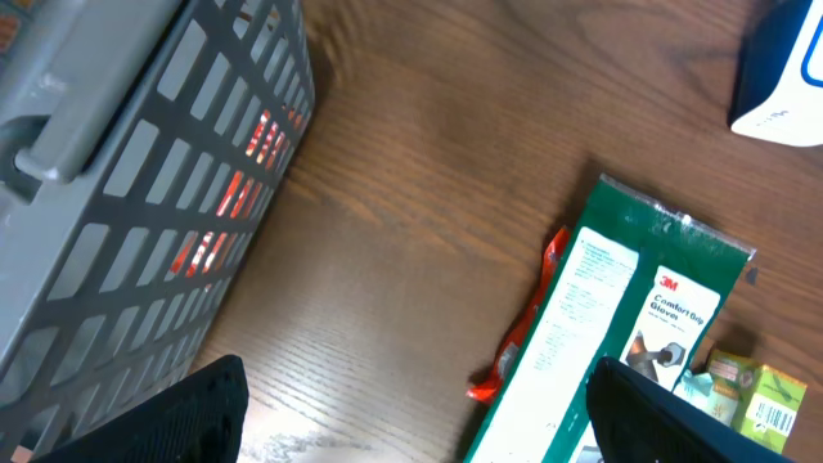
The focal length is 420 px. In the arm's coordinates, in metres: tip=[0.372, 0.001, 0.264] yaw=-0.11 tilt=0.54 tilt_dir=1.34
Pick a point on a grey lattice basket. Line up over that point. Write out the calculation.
Grey lattice basket: at (126, 238)
Going straight down, the gripper lands at: (391, 296)
Offset right in the picture: about -0.101 m
Offset up in the picture: about 0.034 m
Picture right, in the arm's axes = (cos(yaw), sin(yaw)) = (cos(-0.11), sin(-0.11)) = (0.994, -0.110)
Picture up, in the arm's axes = (-sin(yaw), cos(yaw)) = (0.110, 0.994)
Move = offset right * picture right + offset up * picture up = -0.101 * (0.994, -0.110) + 0.034 * (0.110, 0.994) = (-0.097, 0.045) m
Target = tip + move = (0.372, 0.001) + (-0.097, 0.045) = (0.275, 0.046) m
Length of the move = sqrt((-0.097)^2 + 0.045^2) = 0.107 m
Lined up already (within 0.02 m)? 0.107 >= 0.02, so no
